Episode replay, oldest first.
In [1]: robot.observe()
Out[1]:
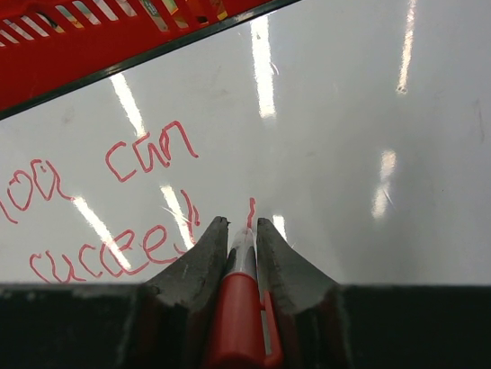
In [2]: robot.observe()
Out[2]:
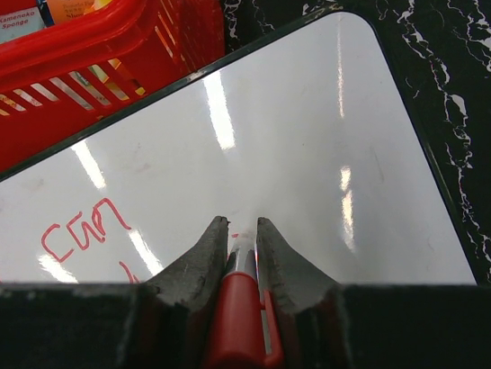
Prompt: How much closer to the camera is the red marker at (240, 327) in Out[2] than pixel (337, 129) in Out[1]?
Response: 12.1 cm

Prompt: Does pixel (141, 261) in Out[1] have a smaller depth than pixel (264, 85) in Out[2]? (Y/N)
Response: N

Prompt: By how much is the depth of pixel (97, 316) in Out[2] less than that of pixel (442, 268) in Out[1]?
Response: 16.7 cm

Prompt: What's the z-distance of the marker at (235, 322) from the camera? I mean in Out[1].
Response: around 7.5 cm

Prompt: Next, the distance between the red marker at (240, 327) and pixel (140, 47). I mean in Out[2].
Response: around 17.9 cm

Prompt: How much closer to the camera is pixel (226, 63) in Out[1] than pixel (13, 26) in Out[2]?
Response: 25.0 cm

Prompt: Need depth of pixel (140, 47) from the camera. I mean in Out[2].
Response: around 20.3 cm

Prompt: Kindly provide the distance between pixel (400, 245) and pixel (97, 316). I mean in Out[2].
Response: around 20.7 cm

